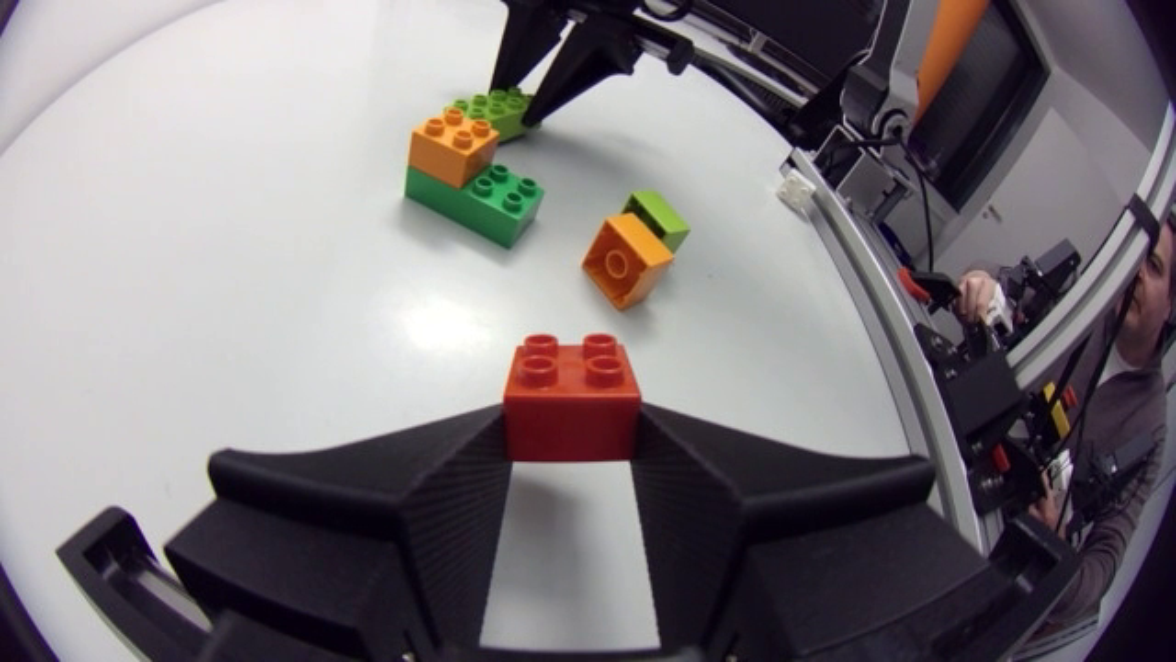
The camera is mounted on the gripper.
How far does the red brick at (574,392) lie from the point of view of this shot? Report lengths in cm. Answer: 9.8 centimeters
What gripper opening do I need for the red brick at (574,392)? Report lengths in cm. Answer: 3.2 centimeters
